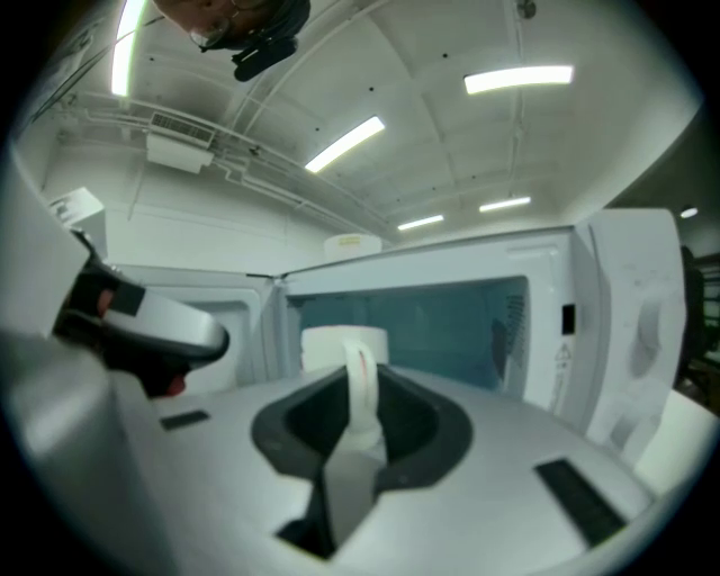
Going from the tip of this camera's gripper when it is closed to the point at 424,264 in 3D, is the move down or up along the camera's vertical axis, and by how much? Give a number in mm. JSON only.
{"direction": "up", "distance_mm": 69}

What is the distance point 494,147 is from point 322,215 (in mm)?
3958

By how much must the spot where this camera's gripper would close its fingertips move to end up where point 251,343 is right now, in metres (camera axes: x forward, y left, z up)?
(0.089, 0.144, -0.027)

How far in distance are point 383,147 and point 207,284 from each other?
3.666m

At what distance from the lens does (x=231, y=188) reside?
2327 mm

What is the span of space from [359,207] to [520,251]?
192.44 inches

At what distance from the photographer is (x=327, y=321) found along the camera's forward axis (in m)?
0.329

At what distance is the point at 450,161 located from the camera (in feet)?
9.608

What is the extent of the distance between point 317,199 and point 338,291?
390.2 centimetres

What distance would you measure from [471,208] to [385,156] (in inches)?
128.01

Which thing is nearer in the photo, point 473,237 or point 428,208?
point 473,237

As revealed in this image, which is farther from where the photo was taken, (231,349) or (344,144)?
(344,144)

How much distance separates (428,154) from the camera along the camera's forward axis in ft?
9.240

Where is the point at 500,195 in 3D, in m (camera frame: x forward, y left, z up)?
(3.595, -3.717, 2.429)

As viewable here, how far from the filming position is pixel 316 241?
146.90 inches

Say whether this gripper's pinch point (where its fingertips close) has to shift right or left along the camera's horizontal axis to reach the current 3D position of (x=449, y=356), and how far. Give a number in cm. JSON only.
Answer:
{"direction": "right", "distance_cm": 18.9}

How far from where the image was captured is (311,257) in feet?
11.654

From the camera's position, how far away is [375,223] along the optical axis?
512.4 cm

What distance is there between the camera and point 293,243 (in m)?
3.255

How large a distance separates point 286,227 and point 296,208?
446 millimetres

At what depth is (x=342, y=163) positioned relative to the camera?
10.188 feet

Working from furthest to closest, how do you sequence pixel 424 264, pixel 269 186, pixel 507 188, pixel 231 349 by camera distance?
pixel 507 188 > pixel 269 186 > pixel 231 349 > pixel 424 264

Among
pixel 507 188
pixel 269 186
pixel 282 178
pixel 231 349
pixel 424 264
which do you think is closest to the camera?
pixel 424 264

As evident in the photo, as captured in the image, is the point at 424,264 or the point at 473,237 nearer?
the point at 473,237

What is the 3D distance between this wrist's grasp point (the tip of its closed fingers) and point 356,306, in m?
0.303

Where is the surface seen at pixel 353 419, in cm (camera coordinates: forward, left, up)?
(9.5, 0.7, -9.0)

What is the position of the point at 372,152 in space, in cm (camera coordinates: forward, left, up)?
(282.6, -16.8, 256.6)
